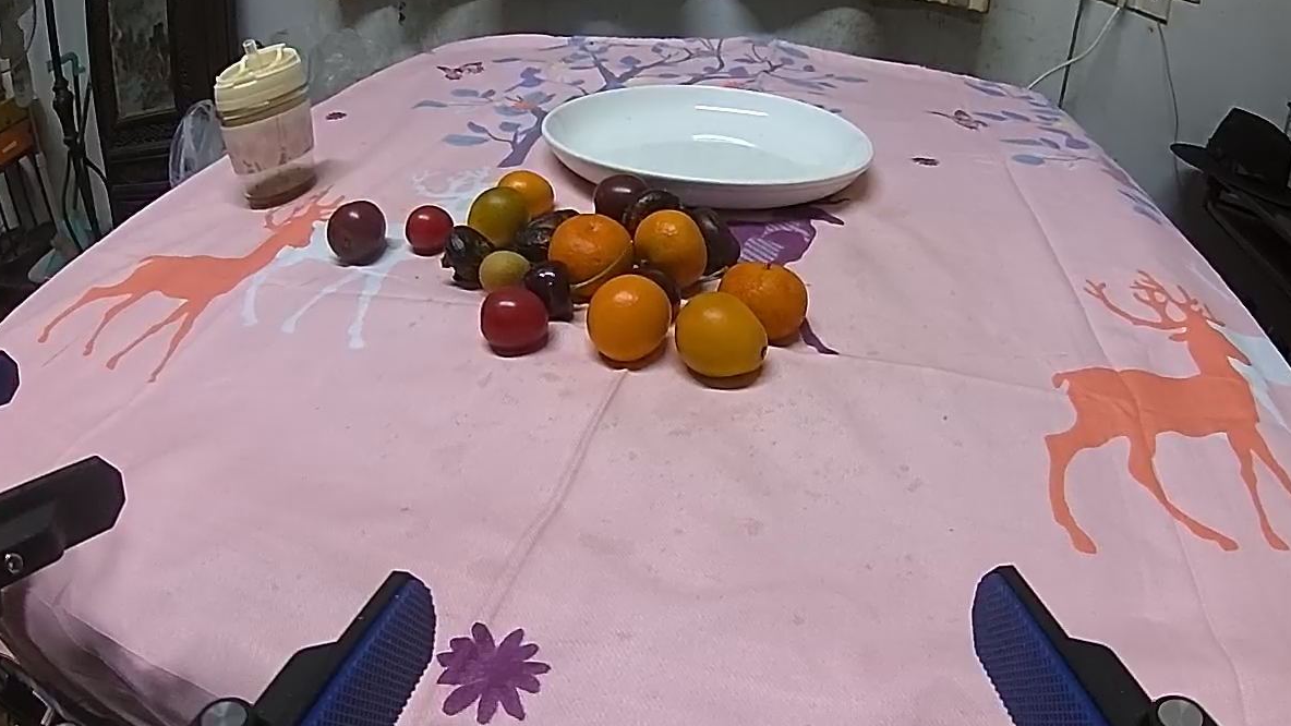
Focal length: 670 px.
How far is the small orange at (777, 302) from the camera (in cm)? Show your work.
Real size ~ 4.1 cm
Endpoints: (740, 264), (801, 326)
Apparent size = sqrt((801 - 740)**2 + (326 - 264)**2) = 87 px
Depth = focal length * real size / apparent size = 670 * 4.1 / 87 = 31.6 cm
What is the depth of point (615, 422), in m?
0.27
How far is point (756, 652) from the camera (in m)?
0.18
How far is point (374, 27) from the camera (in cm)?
129.6
